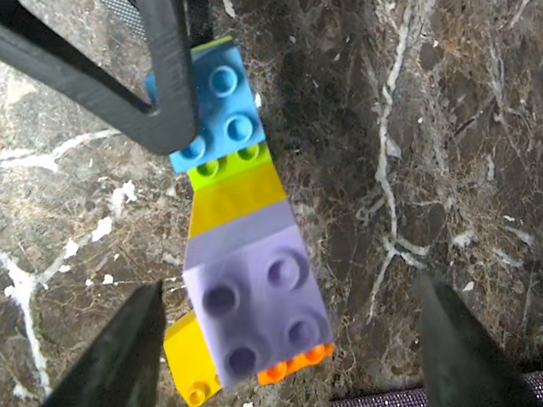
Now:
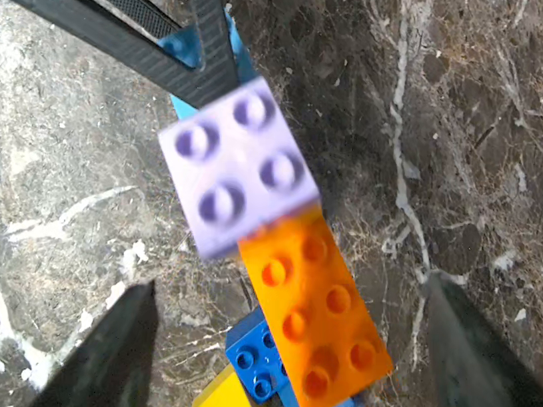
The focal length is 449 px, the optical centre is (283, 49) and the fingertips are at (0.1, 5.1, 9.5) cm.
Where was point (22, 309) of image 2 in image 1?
[9, 231]
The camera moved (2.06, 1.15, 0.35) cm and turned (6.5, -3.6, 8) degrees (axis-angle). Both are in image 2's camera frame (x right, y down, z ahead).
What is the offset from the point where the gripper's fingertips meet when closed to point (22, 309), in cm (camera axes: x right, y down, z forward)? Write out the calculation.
In image 1: (9, 231)
Lens distortion: small
Without the rotation = (9, 231) rotated by (-6.5, 3.6, -8) degrees = (63, 322)
Shift in x = 63 - 22 = 41 px
Pixels from centre = 63 - 283 = -220 px
Depth = (focal length × move right - pixels from centre × move ahead) / shift = (449 × 2.06 - (-220) × 0.35) / 41 = (924.94 - (-77)) / 41 = 1001.94 / 41 = 24.4 cm
Right of the camera ≈ -14.2 cm
Down from the camera ≈ 13.2 cm
Offset = (right, down, depth) - fingertips = (-14.2, 13.2, 24.4) - (0.1, 5.1, 9.5) = (-14.3, 8.1, 14.9) cm
Would closing now pinch that exact spot? no
